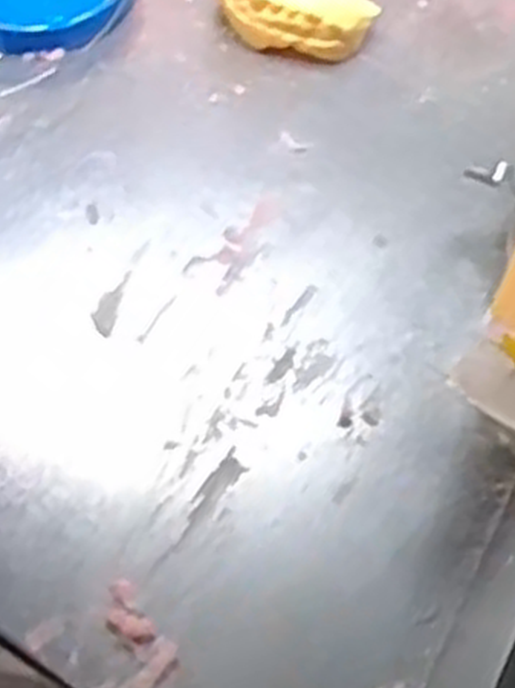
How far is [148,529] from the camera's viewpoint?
308mm

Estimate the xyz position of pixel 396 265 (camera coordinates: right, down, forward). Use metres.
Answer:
(0.046, -0.026, 0.356)

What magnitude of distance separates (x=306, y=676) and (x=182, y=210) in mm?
148

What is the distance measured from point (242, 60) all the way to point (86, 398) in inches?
5.84

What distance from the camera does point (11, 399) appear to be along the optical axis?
0.32 metres

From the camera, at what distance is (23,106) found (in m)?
0.37

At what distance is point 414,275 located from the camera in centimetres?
35.4

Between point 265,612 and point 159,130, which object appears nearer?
point 265,612

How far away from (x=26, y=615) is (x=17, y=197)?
5.35 inches

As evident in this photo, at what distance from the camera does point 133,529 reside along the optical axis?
0.31 m

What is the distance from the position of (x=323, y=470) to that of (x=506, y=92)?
17.0 cm

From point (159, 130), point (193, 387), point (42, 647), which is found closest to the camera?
point (42, 647)

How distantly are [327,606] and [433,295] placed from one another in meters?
0.10

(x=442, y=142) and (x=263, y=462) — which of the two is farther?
(x=442, y=142)

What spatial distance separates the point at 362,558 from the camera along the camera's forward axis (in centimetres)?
31.3

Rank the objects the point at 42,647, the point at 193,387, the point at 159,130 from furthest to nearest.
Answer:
the point at 159,130, the point at 193,387, the point at 42,647

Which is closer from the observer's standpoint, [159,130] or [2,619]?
[2,619]

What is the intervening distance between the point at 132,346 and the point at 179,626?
0.08 meters

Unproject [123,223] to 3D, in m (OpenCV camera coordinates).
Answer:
(-0.045, -0.040, 0.353)

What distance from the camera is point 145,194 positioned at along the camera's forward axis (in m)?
0.36

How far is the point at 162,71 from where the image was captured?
0.39 m

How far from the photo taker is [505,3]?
425 millimetres

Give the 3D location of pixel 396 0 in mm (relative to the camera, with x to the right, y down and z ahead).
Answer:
(56, -137, 416)
